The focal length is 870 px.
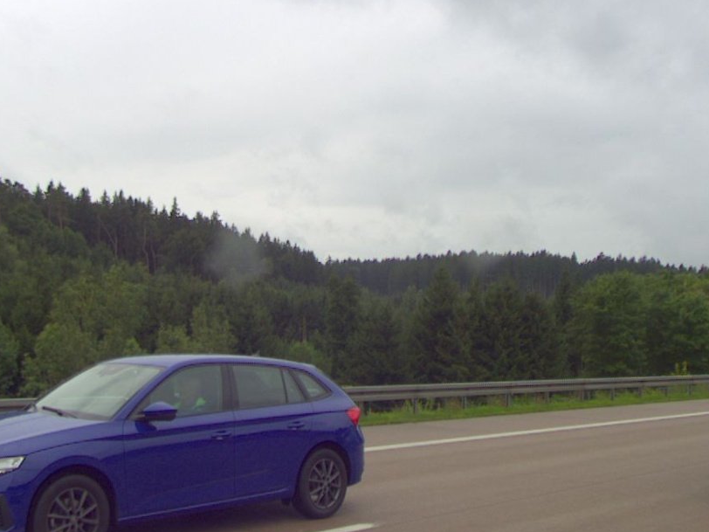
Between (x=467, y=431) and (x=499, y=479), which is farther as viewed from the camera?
(x=467, y=431)

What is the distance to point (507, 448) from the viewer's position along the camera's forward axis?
13522 millimetres

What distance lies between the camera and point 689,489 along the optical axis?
388 inches

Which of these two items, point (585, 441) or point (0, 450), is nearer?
point (0, 450)

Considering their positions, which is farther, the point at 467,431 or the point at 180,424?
the point at 467,431

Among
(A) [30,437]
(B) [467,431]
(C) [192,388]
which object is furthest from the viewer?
(B) [467,431]

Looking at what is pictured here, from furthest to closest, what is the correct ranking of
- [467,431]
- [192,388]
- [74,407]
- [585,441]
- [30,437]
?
[467,431] → [585,441] → [74,407] → [192,388] → [30,437]

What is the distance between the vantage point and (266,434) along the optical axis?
726 cm

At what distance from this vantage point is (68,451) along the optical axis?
6132mm

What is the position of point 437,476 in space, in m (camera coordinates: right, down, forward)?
(0.97, 2.39, 10.35)

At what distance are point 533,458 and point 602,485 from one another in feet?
7.85

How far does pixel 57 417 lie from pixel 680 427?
46.4ft

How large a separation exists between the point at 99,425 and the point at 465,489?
451 centimetres

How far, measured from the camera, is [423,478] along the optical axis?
33.6 ft

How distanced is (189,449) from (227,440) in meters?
0.40

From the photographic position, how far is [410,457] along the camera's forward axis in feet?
39.9

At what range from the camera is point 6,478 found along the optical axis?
6.32 m

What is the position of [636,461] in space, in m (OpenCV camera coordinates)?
(3.71, 2.54, 12.15)

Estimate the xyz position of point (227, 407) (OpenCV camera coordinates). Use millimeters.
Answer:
(-1081, 1149, 7213)

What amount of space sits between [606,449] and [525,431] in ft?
8.71

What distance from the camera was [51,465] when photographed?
20.0 ft

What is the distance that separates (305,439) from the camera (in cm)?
764

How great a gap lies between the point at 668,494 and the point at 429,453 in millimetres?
3866
